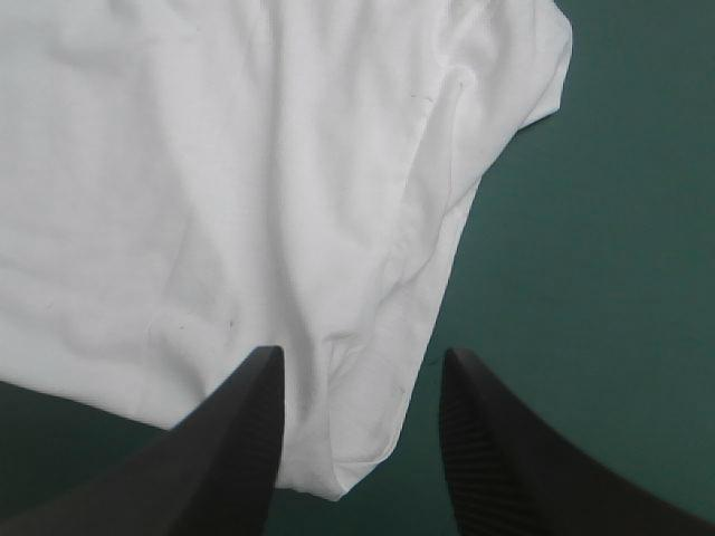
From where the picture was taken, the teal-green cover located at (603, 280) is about 0.292 meters away.
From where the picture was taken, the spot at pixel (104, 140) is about 0.298 meters away.
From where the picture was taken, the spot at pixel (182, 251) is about 0.292 meters away.
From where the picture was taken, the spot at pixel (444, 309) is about 0.292 meters away.
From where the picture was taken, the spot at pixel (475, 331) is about 0.290 meters away.
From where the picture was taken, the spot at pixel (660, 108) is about 0.300 meters away.
